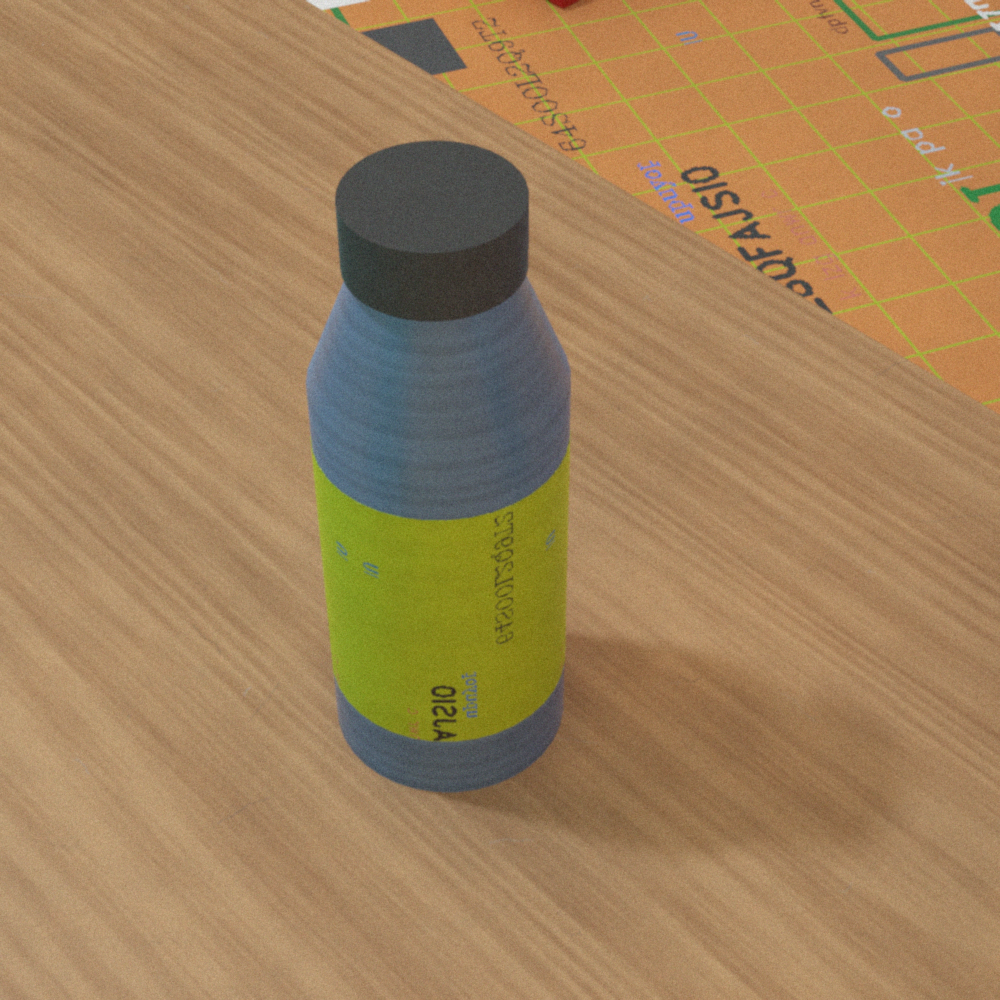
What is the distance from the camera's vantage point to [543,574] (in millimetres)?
347

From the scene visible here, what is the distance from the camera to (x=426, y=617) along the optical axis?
34.2 centimetres

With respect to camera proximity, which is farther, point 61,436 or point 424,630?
point 61,436

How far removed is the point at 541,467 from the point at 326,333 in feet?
0.14

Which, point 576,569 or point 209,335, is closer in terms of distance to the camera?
point 576,569

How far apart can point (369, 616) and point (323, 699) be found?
1.96 inches

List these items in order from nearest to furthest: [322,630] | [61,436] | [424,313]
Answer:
1. [424,313]
2. [322,630]
3. [61,436]

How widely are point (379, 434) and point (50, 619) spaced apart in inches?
4.77

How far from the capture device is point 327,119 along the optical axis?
54.1 centimetres

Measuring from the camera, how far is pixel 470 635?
346 mm

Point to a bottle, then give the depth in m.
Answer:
[441, 472], 0.318 m

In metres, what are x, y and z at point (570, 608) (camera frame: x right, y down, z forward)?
(0.014, 0.022, 0.409)

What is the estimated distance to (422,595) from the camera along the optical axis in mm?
338

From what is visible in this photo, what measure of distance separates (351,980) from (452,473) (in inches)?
3.67

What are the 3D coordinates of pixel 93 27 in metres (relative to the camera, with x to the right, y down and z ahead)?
(-0.117, -0.136, 0.576)

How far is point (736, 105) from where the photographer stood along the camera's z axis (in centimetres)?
54.6

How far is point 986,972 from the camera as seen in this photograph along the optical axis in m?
0.35

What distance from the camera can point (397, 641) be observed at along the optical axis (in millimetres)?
348
